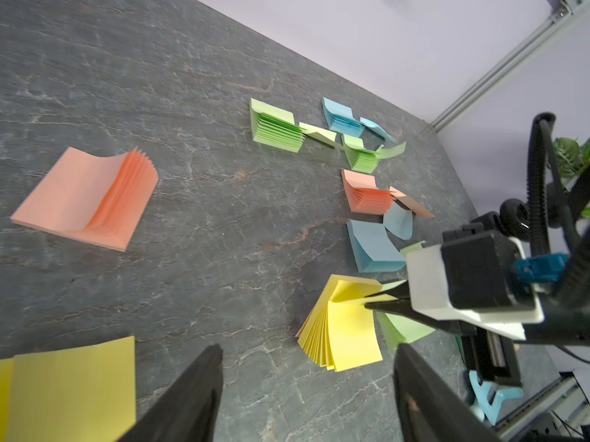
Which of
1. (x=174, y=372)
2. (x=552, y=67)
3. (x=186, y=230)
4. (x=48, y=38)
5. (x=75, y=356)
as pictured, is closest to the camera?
(x=75, y=356)

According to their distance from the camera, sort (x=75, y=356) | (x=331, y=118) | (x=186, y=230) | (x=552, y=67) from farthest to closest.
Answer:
(x=552, y=67) → (x=331, y=118) → (x=186, y=230) → (x=75, y=356)

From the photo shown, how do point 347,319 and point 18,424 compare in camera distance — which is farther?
point 347,319

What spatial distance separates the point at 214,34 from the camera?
0.437m

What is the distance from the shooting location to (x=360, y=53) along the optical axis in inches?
24.13

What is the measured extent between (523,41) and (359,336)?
89.8 cm

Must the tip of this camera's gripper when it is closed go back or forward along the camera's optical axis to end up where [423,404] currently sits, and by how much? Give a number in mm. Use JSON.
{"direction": "back", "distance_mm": 23}

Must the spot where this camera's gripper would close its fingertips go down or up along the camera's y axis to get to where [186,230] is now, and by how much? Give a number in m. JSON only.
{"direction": "up", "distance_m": 0.040}

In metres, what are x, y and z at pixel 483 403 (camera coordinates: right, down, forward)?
(0.268, 0.243, 0.346)

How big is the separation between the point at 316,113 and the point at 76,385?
473 mm

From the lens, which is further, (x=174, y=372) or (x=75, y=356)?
(x=174, y=372)

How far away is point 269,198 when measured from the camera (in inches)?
13.11

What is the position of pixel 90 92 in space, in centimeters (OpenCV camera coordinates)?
(-22.3, -13.1, 27.7)

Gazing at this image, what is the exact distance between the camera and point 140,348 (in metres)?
0.203

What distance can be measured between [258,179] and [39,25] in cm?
28.4

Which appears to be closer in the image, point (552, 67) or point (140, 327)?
point (140, 327)

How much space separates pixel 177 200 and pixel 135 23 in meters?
0.273

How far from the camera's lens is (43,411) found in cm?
14.8

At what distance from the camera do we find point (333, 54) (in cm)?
60.4

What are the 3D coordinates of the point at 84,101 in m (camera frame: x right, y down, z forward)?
(-0.222, -0.119, 0.270)

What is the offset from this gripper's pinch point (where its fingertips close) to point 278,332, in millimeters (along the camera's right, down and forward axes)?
(-20, 59, 165)

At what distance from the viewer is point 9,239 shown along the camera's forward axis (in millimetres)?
195

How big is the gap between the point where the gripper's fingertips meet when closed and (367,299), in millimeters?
127

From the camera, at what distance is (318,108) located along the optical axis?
1.631ft

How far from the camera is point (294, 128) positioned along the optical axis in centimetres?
37.6

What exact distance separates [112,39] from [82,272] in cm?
28.8

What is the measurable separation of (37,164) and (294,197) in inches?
10.31
